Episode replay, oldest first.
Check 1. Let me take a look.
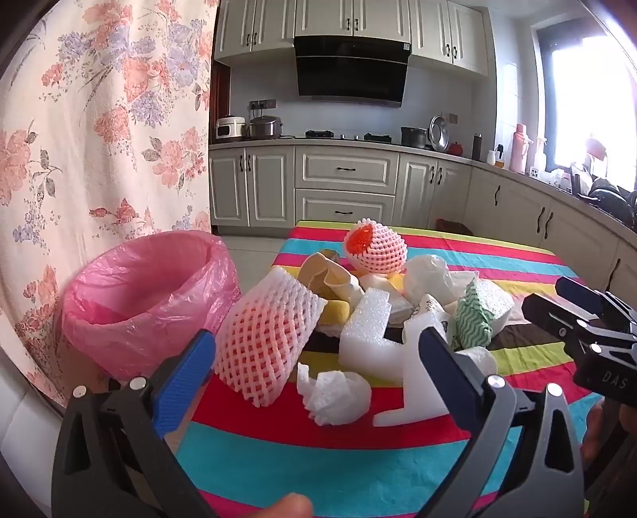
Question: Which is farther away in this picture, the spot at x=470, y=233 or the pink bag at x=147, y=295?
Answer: The spot at x=470, y=233.

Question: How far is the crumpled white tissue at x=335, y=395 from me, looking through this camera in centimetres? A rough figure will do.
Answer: 16 cm.

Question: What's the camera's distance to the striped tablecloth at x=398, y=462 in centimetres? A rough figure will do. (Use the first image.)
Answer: 14 cm.

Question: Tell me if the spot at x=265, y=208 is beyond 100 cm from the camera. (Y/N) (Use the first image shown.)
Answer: Y.

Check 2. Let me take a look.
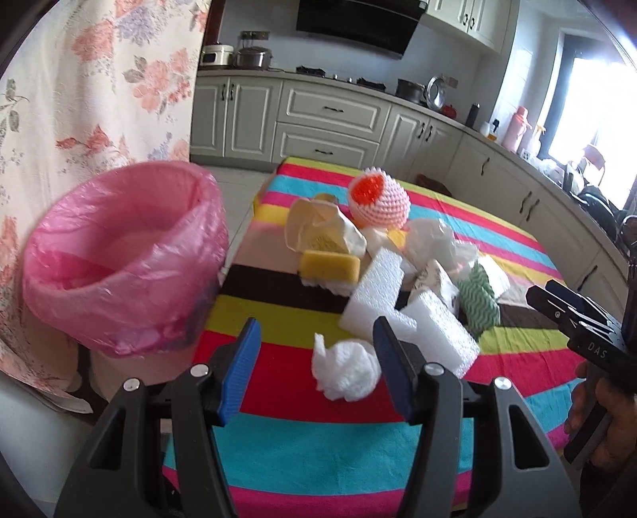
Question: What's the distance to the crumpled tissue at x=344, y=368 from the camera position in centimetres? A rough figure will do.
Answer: 15 cm.

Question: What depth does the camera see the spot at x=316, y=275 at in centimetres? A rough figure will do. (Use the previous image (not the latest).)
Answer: 26 cm.

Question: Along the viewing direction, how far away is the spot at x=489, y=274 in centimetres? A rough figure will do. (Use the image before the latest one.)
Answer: 39 cm.

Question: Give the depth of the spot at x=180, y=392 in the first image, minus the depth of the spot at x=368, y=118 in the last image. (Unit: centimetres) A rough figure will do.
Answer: -137 cm.

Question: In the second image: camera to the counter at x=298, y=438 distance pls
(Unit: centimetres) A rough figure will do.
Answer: 15 cm.

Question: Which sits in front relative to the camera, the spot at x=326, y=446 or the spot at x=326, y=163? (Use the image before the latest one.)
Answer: The spot at x=326, y=446.

